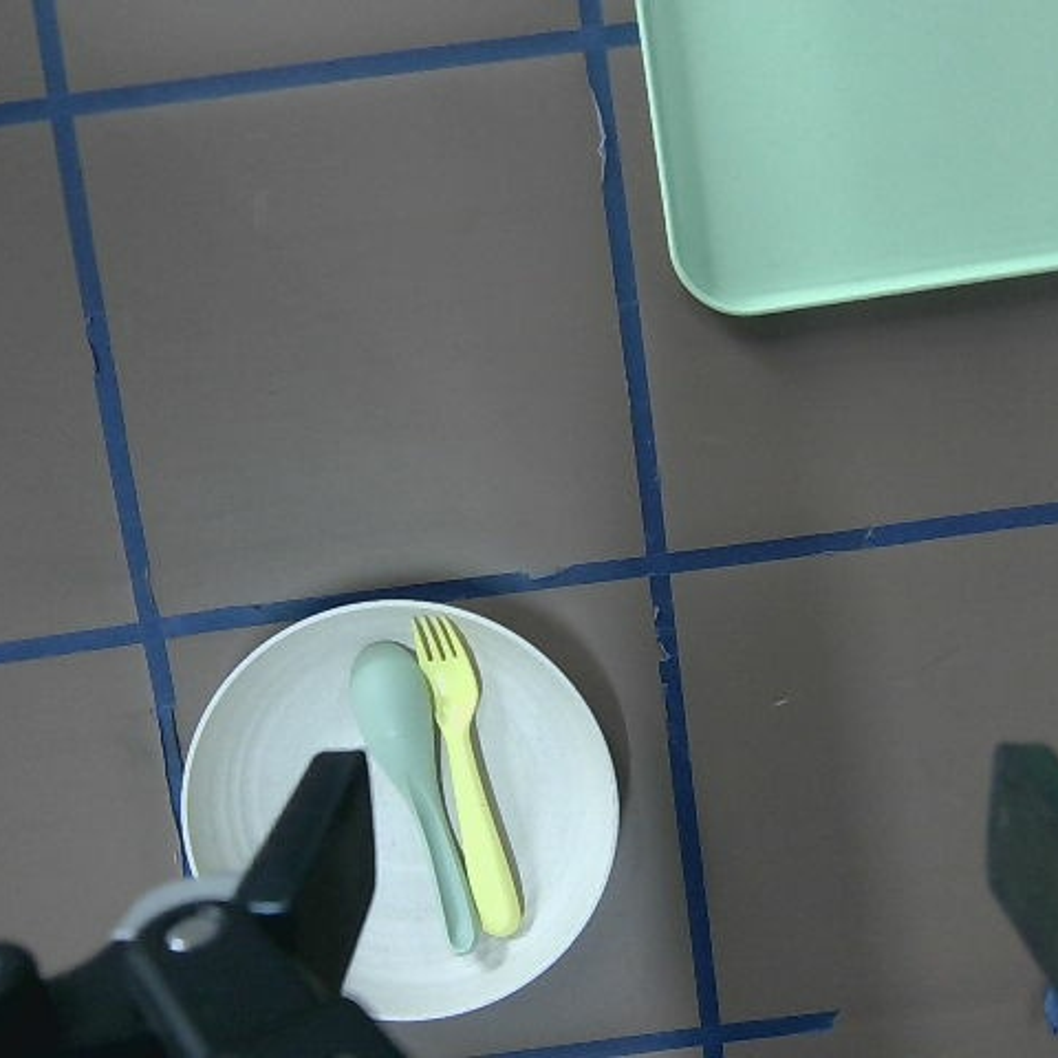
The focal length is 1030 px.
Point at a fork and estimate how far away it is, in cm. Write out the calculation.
Position in the image: (446, 662)
Edge pixels: (435, 618), (509, 935)
Size in the image = √((509 − 435)² + (935 − 618)²) = 326 px
True size ≈ 15.4 cm
Depth = focal length × true size ÷ size in the image = 1030 × 15.4 ÷ 326 = 48.7 cm
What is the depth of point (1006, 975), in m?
0.508
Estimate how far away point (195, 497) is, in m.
0.477
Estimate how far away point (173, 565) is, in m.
0.481
